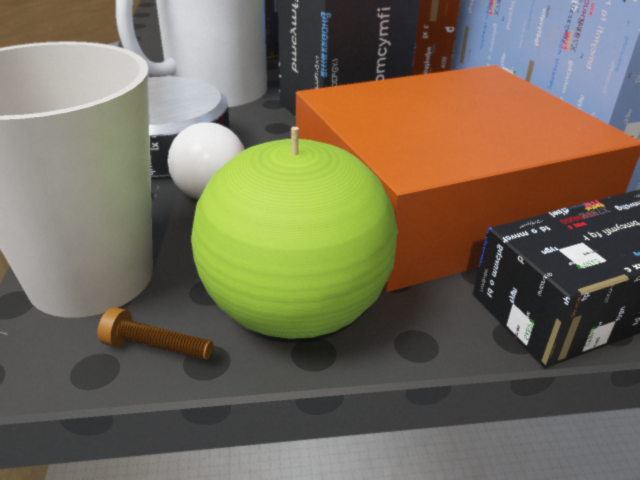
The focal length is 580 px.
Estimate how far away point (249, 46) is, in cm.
42.2
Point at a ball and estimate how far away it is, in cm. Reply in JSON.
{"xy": [201, 156], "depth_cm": 30.0}
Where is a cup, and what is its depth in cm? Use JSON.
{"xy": [75, 175], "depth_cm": 20.5}
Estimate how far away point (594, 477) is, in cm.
118.4
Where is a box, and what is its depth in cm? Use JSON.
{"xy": [466, 157], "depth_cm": 26.3}
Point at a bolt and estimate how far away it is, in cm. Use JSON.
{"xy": [125, 330], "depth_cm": 23.1}
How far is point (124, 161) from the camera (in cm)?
21.8
